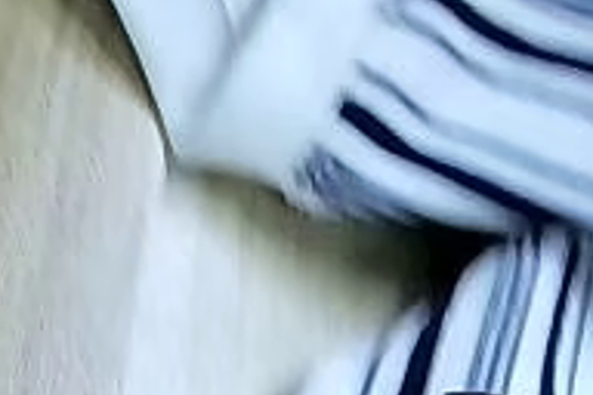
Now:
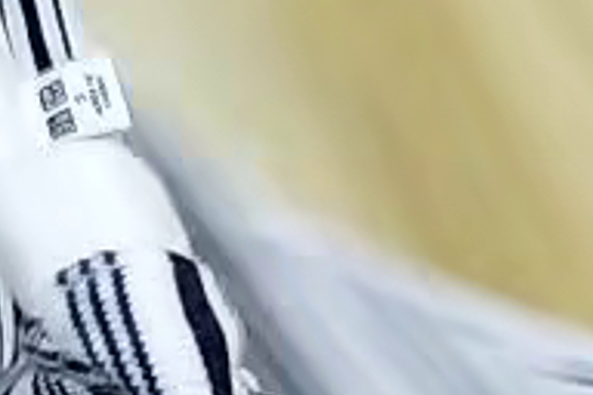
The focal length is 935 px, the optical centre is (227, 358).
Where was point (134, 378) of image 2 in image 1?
moved
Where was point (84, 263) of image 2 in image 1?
moved
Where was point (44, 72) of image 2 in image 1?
moved
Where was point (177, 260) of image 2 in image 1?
moved
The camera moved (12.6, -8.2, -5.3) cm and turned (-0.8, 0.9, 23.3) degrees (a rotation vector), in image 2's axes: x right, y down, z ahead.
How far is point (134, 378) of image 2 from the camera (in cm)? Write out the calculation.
In image 1: it moved, so can't triangulate
Depth ≈ 8.8 cm
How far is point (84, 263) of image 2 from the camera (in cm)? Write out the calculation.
In image 1: it moved, so can't triangulate
Depth ≈ 9.3 cm
